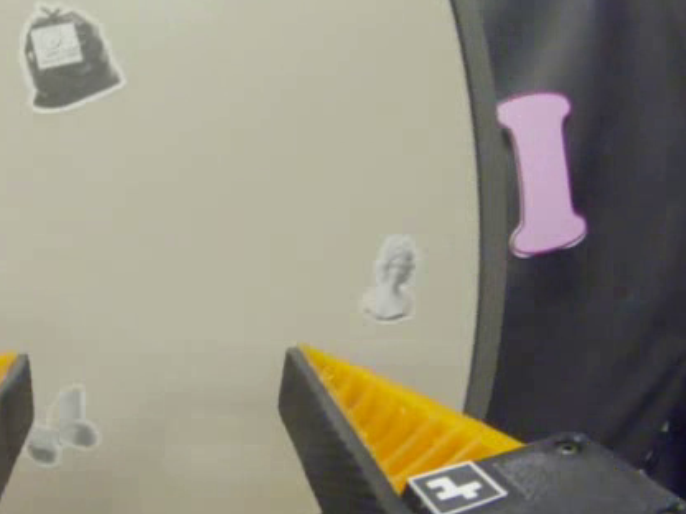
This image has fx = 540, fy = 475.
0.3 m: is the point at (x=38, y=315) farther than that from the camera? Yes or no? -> no
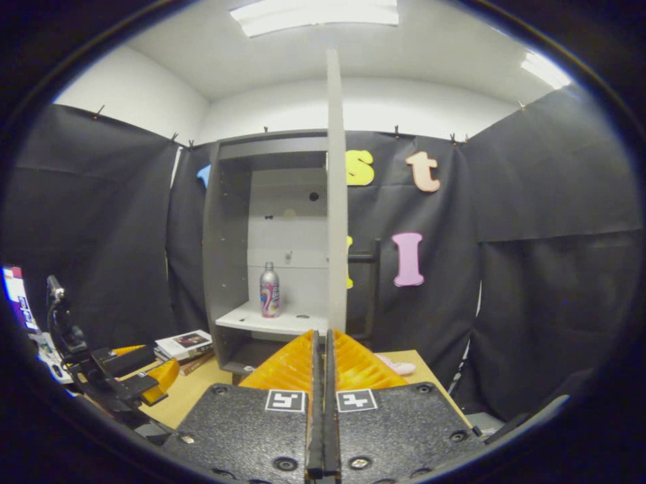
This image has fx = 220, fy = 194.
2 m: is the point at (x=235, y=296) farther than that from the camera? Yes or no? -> no
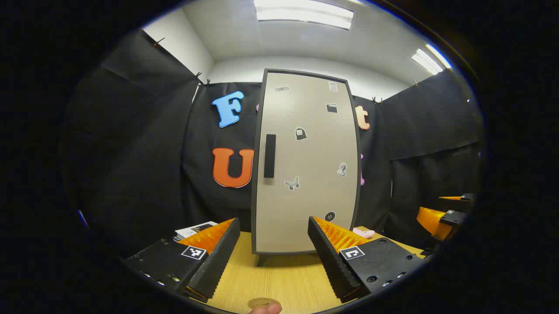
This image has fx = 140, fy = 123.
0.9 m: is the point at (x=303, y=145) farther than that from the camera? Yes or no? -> no
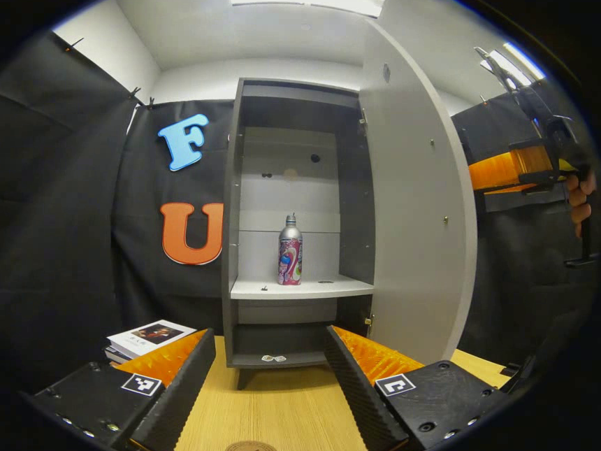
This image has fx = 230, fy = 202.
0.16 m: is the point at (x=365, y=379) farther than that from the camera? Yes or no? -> no
